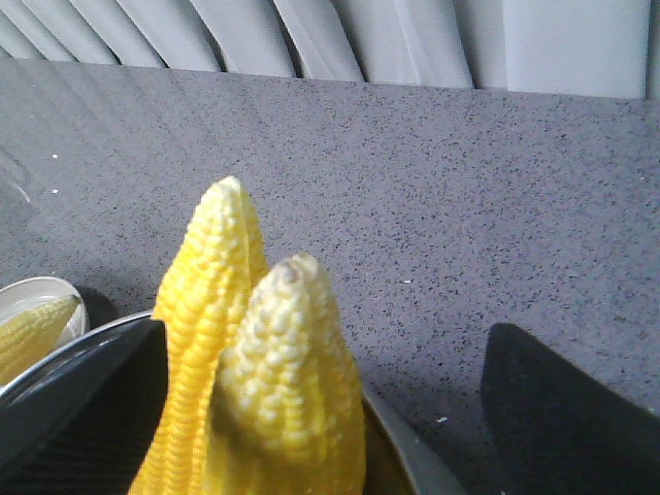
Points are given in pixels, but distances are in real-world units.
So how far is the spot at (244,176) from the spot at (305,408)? 41.2 centimetres.
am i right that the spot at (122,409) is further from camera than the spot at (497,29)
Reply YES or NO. NO.
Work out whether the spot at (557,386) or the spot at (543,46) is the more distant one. The spot at (543,46).
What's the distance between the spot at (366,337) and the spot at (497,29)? 25.9 centimetres.
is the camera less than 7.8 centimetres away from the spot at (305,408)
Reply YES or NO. NO.
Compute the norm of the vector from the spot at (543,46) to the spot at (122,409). 38.5 centimetres.
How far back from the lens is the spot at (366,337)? 34.4 centimetres.
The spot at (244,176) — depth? 50.8 centimetres.
